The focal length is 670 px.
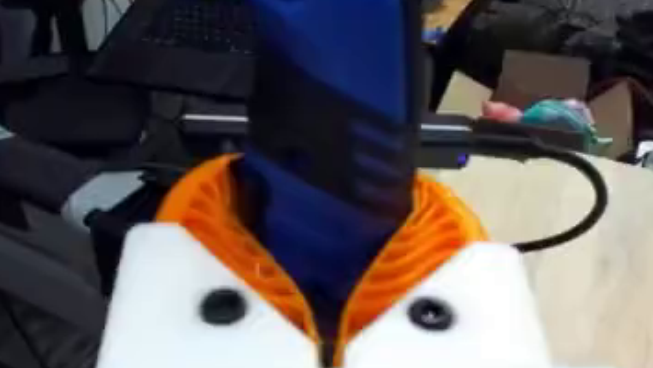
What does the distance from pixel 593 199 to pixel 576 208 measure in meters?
0.03

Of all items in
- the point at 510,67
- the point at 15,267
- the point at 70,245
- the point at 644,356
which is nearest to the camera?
the point at 70,245

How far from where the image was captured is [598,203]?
340mm

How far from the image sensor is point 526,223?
2.364 ft

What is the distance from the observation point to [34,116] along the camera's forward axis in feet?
5.33

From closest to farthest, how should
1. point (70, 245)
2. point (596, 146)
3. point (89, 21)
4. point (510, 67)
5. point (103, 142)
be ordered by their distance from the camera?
point (70, 245), point (596, 146), point (510, 67), point (103, 142), point (89, 21)

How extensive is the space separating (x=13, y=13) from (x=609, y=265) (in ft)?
6.17

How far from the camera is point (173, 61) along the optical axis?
104.5cm

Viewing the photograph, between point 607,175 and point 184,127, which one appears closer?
point 184,127

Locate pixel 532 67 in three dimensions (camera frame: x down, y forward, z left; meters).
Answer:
(-0.202, 1.154, -0.354)

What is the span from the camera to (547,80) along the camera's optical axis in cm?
114.1

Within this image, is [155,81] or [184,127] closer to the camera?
[184,127]

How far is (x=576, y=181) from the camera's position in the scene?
2.597 ft

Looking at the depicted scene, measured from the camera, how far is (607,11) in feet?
11.43

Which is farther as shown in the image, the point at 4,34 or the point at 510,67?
the point at 4,34

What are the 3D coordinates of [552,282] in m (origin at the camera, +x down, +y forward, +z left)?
(0.091, 0.650, -0.212)

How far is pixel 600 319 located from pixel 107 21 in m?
2.38

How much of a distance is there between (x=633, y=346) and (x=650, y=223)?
0.19 m

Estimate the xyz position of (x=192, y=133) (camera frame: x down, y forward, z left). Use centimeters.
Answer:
(-2.2, 28.5, 5.7)

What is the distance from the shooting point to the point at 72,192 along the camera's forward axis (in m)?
0.41

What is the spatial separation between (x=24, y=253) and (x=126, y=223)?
0.12m

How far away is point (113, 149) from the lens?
161.8cm

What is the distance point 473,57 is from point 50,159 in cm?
222.1
